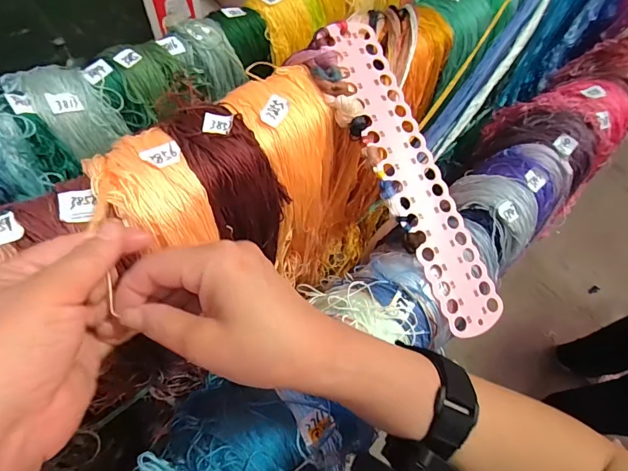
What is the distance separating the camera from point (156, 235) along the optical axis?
0.274 m

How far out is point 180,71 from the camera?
452 millimetres

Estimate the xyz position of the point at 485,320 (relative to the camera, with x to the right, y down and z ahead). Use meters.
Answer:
(0.146, 0.072, 0.320)

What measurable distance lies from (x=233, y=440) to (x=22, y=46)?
0.869 meters

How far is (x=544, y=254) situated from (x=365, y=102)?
132.1 cm

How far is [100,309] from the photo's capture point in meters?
0.212

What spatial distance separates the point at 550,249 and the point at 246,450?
1.442m

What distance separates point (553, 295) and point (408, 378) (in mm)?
1456

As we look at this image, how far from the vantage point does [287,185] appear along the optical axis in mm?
347

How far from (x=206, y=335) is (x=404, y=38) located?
1.055 feet

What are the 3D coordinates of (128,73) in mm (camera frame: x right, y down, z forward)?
(-191, -169, 427)

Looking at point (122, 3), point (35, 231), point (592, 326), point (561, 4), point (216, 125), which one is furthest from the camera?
point (592, 326)

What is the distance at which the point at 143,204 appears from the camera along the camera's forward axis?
269mm

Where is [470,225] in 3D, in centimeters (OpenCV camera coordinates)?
(14.7, -1.0, 35.4)

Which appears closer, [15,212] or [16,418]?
[16,418]

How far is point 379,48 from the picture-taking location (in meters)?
0.350

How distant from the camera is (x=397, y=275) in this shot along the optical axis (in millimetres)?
327

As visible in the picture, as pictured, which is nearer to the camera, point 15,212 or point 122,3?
point 15,212

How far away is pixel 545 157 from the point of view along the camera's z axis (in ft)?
1.298

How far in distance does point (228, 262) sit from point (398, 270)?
0.599 feet

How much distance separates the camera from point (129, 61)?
1.401ft

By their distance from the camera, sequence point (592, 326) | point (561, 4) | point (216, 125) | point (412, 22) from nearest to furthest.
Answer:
point (216, 125), point (412, 22), point (561, 4), point (592, 326)

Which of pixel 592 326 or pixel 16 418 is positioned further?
pixel 592 326
